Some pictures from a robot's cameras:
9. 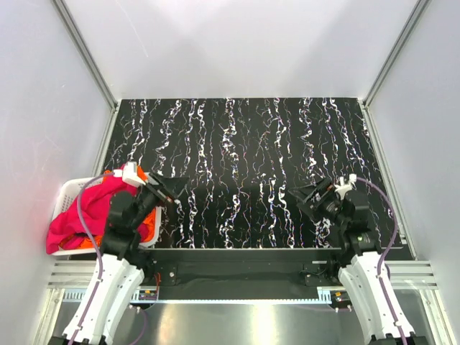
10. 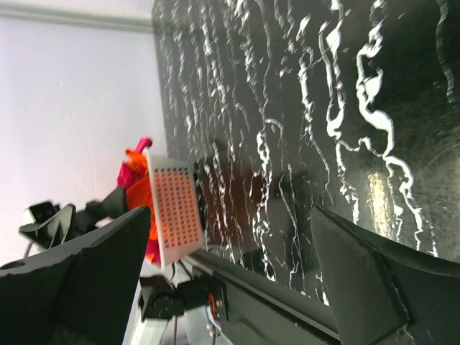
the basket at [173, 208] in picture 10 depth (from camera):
58.5 cm
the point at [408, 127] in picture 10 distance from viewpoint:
19.7 cm
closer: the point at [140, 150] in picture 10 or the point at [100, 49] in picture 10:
the point at [140, 150] in picture 10
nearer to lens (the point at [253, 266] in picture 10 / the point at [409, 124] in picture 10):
the point at [409, 124] in picture 10
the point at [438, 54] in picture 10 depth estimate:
17.5 cm
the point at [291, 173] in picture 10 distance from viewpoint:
32.4 cm
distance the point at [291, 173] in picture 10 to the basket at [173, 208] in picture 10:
33.2 cm
